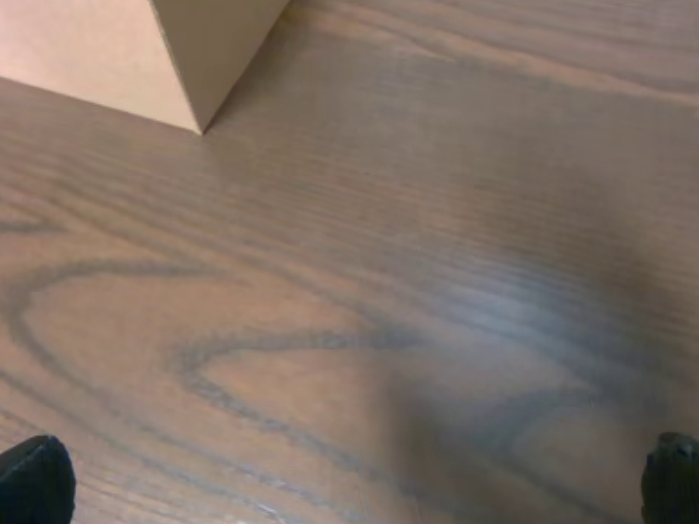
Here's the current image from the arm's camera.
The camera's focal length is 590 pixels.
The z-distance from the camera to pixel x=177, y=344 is 27.0 cm.
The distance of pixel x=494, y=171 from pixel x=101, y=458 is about 23.4 cm.
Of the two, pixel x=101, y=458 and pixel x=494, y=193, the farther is pixel x=494, y=193.
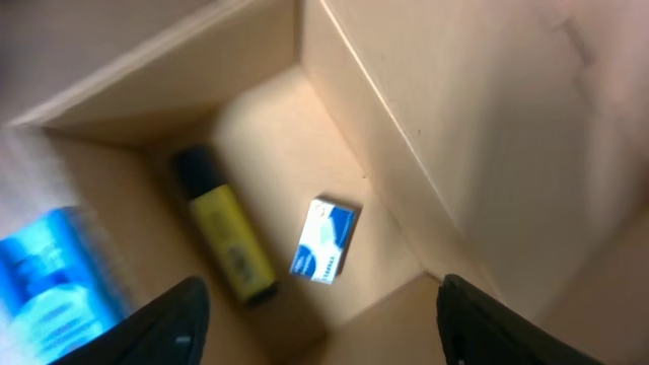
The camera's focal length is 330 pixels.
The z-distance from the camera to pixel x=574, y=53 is 18.5 cm.
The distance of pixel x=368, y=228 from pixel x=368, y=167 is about 4.7 cm.
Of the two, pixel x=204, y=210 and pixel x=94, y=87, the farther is pixel x=204, y=210.
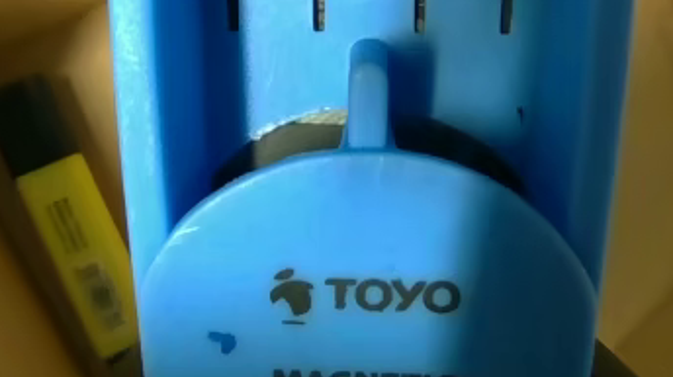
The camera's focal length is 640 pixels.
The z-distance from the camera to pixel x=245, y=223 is 6.5 cm.
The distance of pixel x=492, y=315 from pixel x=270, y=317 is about 2.3 cm.
